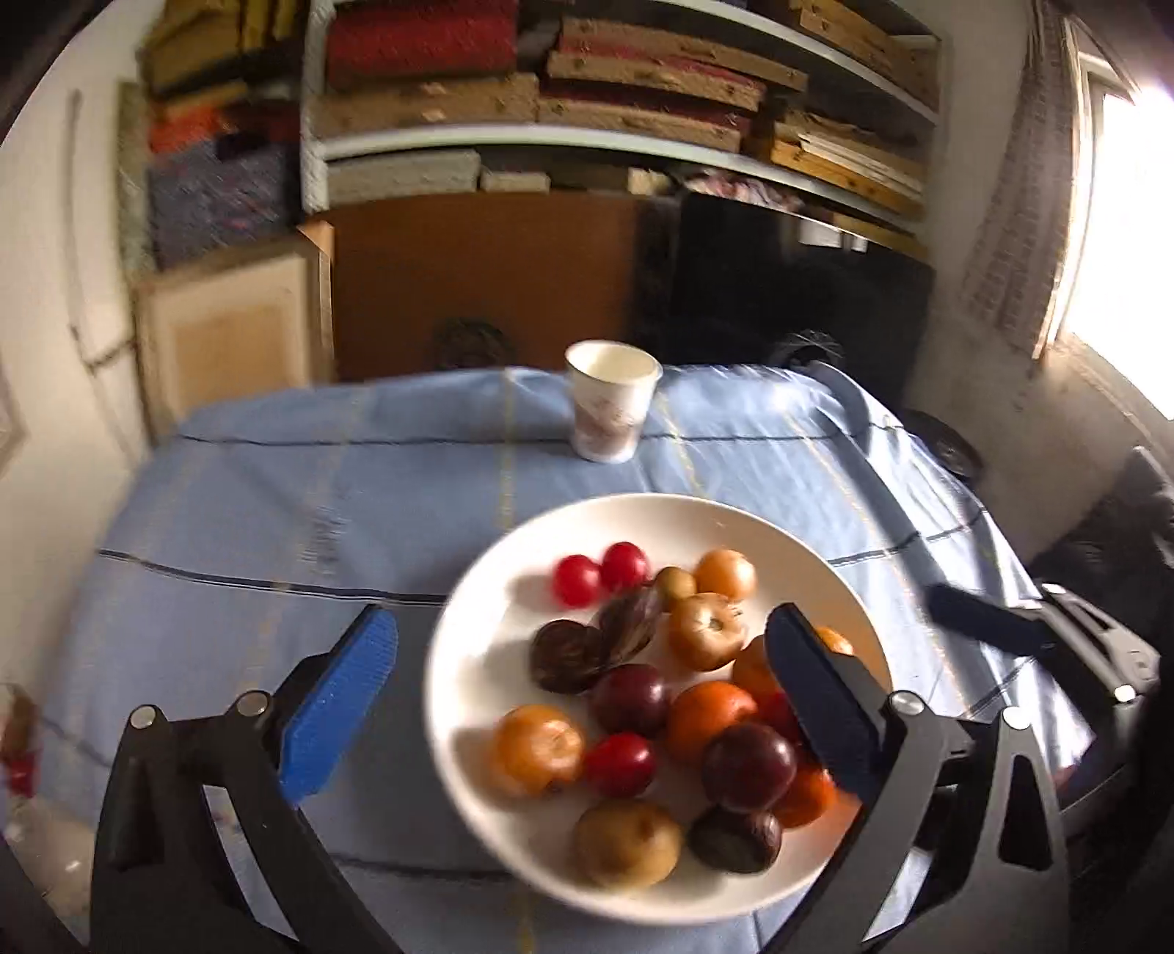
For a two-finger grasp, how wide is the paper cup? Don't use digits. six centimetres
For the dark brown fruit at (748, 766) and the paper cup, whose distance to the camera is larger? the paper cup
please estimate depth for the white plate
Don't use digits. twenty-one centimetres
